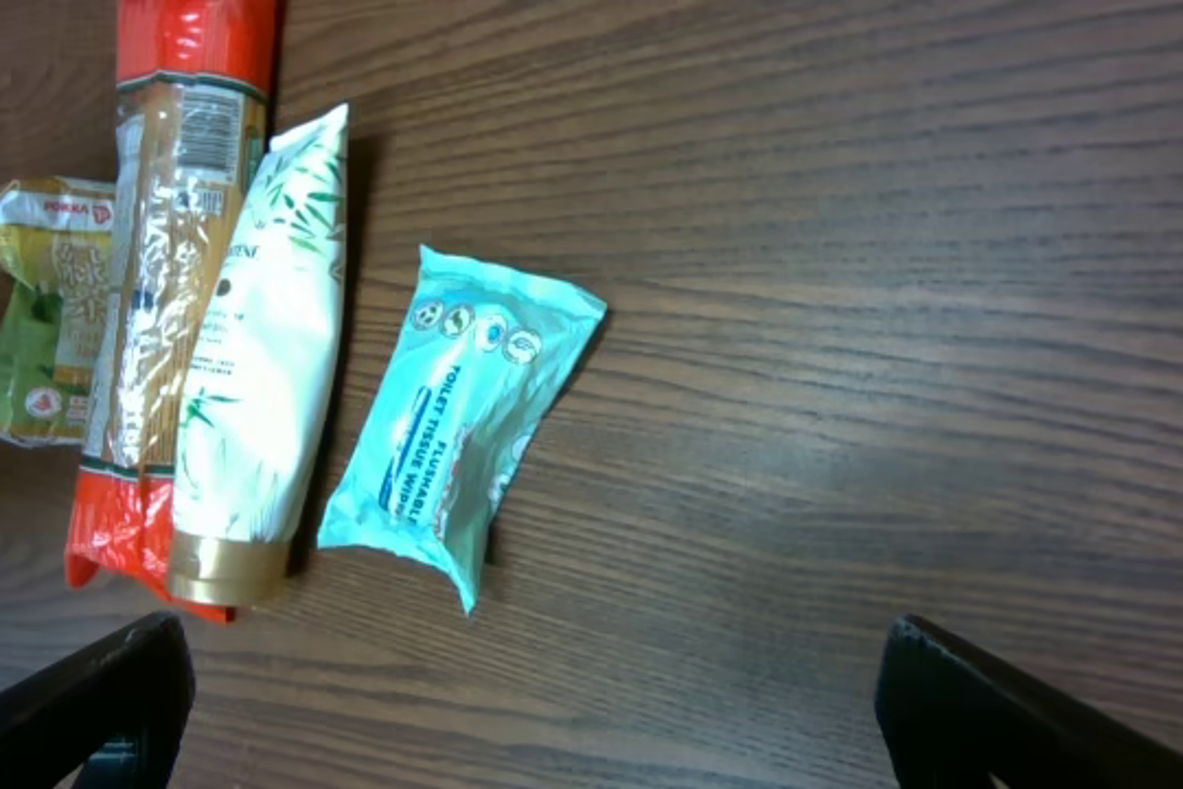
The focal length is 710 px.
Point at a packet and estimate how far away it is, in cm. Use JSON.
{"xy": [47, 211], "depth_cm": 34.1}
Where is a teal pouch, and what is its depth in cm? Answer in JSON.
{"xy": [500, 321], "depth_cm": 26.3}
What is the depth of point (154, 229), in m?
0.320
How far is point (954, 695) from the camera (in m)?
0.078
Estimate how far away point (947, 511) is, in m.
0.221
